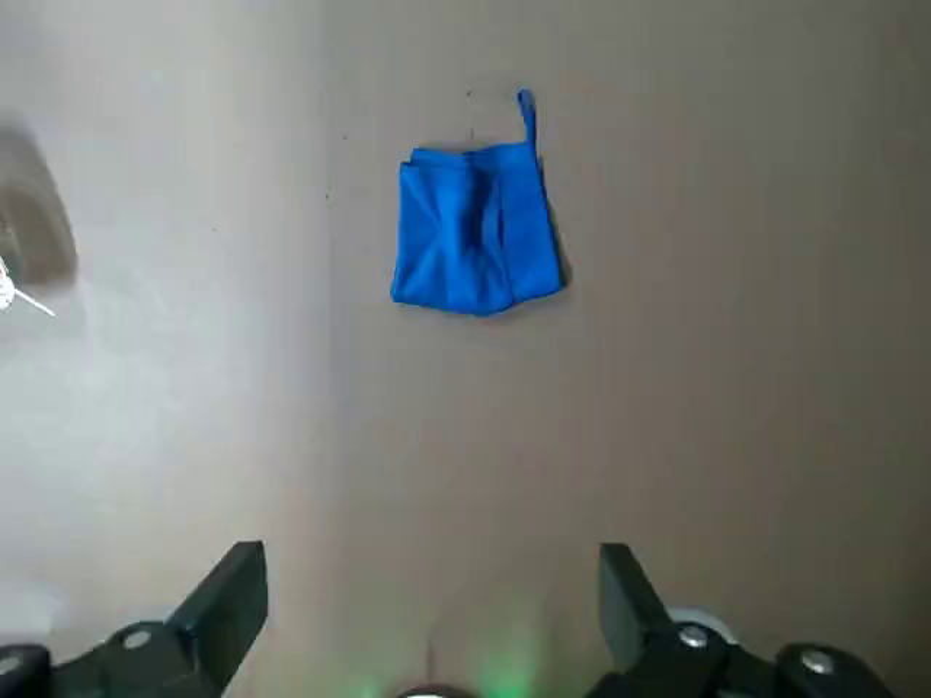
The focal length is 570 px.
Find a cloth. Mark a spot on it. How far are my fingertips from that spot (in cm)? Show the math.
Where the fingertips would meet: at (436, 548), depth ≈ 15.6 cm
Cloth: at (476, 243), depth ≈ 53.0 cm
Forward = object depth - fingertip depth = 53.0 - 15.6 = 37.4 cm
Right of the fingertips ≈ 1.7 cm
Down from the fingertips ≈ -15.6 cm
Straight-line distance = sqrt(forward^2 + right^2 + down^2) = sqrt(37.4^2 + 1.7^2 + (-15.6)^2) = 40.6 cm
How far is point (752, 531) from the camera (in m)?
0.623
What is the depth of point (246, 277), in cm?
55.2
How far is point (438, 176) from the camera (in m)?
0.506
